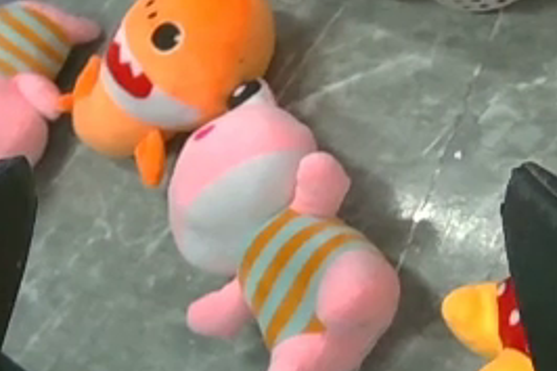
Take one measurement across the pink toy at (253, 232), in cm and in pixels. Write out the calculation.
True span ≈ 15.9 cm
Endpoints: (178, 157), (369, 348)
Span in the image = √((369 − 178)² + (348 − 157)²) = 270 px
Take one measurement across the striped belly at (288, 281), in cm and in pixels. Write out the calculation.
True span ≈ 7.2 cm
Endpoints: (261, 330), (324, 219)
Span in the image = √((324 − 261)² + (330 − 219)²) = 128 px
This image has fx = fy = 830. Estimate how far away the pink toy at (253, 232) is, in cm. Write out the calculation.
Distance from the camera = focal length × true span / span in the image = 830 × 15.9 / 270 = 48.9 cm
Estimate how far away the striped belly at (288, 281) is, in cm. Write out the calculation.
Distance from the camera = focal length × true span / span in the image = 830 × 7.2 / 128 = 46.7 cm
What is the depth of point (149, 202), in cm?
62.4
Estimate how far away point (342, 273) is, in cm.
42.4
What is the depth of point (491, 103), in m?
0.501
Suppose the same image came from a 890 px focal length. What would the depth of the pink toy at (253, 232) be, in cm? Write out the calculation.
Distance from the camera = focal length × true span / span in the image = 890 × 15.9 / 270 = 52.4 cm
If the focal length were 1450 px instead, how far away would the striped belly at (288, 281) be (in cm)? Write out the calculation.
Distance from the camera = focal length × true span / span in the image = 1450 × 7.2 / 128 = 81.6 cm
